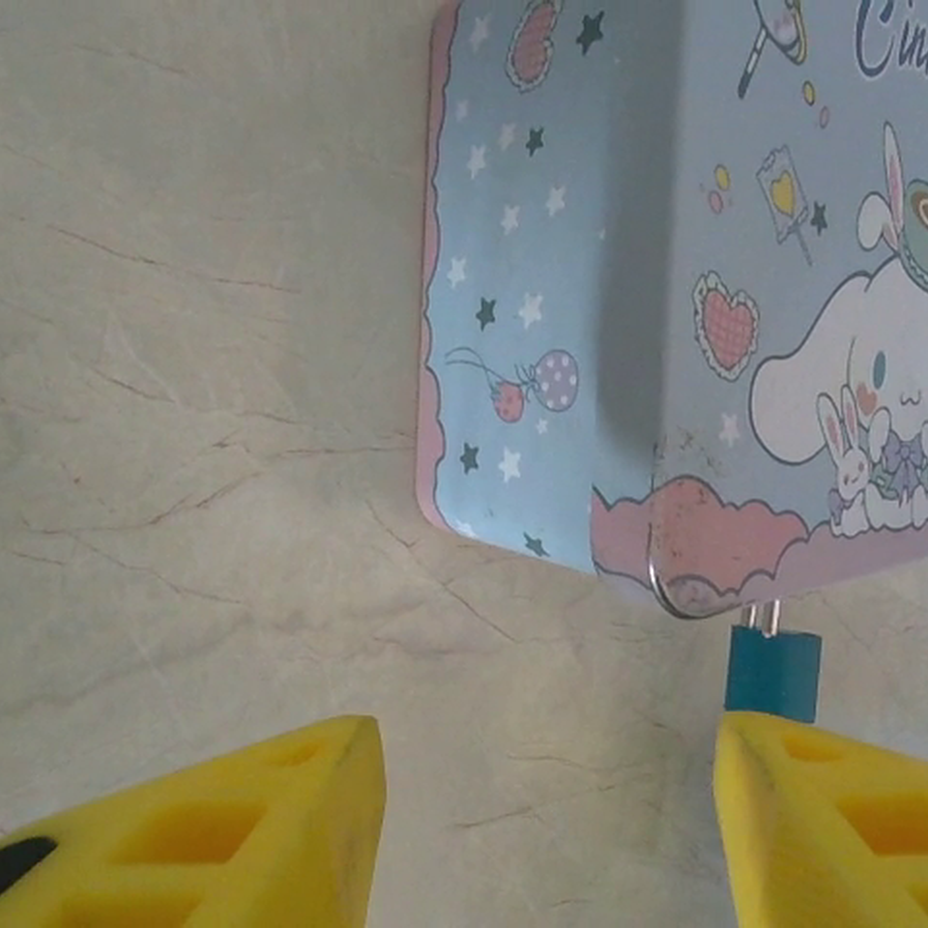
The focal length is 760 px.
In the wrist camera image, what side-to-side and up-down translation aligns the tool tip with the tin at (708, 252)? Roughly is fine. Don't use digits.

Twenty-six millimetres right, fifty millimetres up.

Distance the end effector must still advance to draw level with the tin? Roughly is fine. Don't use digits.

Fifty-five millimetres.

